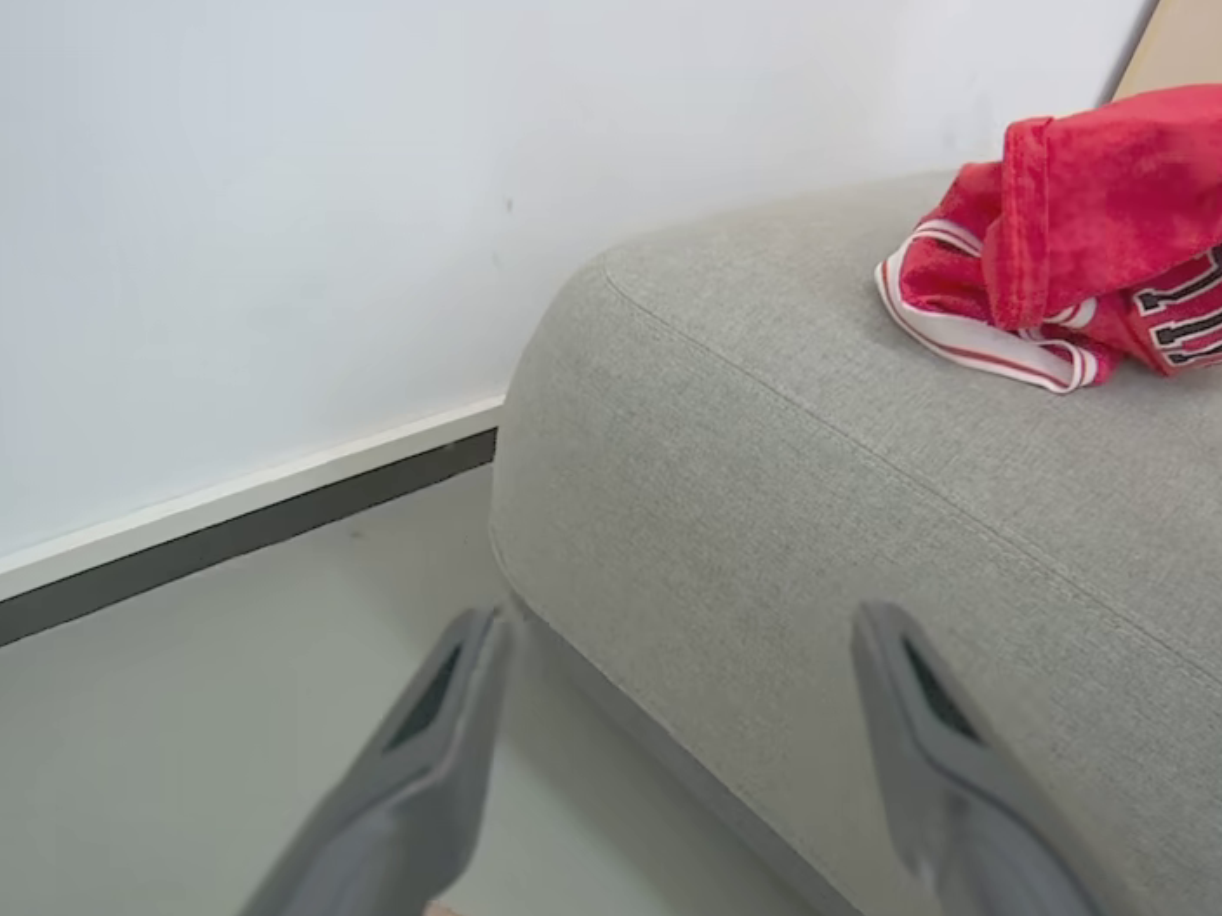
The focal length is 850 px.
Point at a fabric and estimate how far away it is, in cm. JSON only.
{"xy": [1113, 249], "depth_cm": 37.0}
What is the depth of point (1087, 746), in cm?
34.1
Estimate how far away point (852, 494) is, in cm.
39.0
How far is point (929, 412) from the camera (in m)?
0.396
